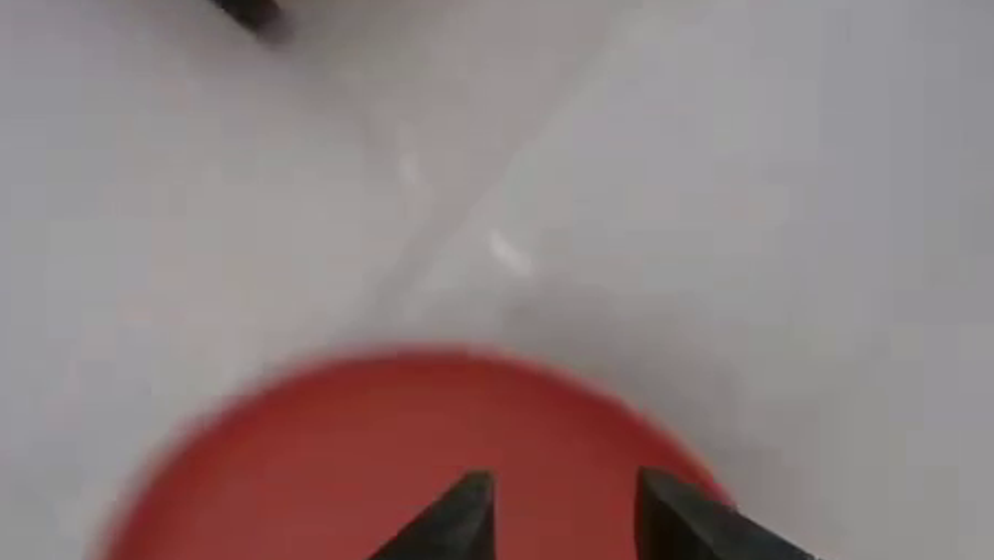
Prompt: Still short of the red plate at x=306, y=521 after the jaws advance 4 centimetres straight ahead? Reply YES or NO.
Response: YES

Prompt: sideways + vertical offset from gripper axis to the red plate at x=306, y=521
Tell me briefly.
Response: Shift 7.5 centimetres to the left and 6.5 centimetres down.

